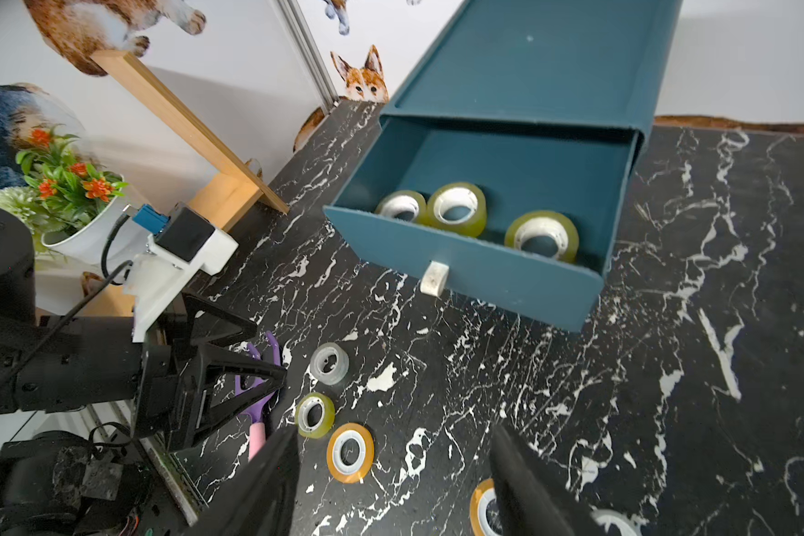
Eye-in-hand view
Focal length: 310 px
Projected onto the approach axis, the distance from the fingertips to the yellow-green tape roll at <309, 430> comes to 7 inches.
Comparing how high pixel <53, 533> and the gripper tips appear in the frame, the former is lower.
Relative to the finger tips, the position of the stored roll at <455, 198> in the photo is higher.
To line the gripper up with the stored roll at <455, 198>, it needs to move 2 inches to the right.
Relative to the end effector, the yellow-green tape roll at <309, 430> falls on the left.
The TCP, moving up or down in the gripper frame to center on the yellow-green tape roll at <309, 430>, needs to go 9 inches down.
